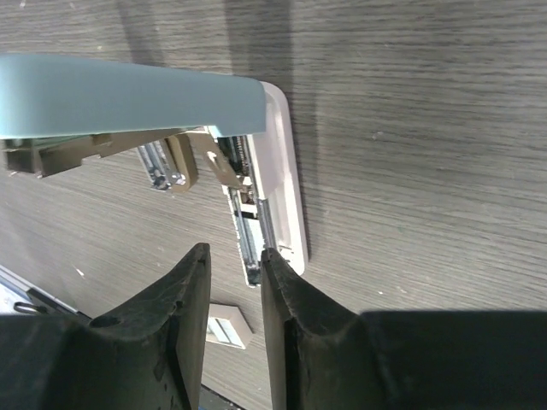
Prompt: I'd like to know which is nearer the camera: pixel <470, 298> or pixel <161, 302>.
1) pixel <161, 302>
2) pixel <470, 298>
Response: 1) pixel <161, 302>

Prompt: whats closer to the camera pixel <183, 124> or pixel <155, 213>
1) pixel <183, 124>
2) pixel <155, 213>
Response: 1) pixel <183, 124>

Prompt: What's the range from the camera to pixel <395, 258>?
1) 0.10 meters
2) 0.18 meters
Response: 2) 0.18 meters

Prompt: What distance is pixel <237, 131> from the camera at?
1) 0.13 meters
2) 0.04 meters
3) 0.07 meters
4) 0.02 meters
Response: 1) 0.13 meters

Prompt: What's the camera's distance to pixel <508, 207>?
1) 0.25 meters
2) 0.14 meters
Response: 2) 0.14 meters

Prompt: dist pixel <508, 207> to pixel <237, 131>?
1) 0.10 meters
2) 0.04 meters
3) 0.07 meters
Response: 1) 0.10 meters

